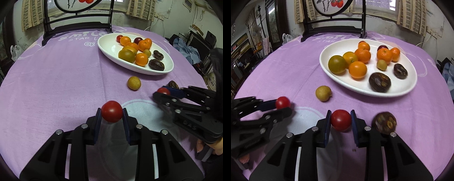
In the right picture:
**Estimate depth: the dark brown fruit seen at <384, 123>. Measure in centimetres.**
10.1 centimetres.

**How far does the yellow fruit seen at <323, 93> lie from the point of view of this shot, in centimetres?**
13.9 centimetres.

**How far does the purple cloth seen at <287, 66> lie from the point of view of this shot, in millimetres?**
233 millimetres.

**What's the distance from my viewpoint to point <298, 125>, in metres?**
0.124 metres.

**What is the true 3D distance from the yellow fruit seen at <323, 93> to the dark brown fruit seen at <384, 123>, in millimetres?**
104 millimetres.

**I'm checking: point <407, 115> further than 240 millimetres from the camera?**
No.

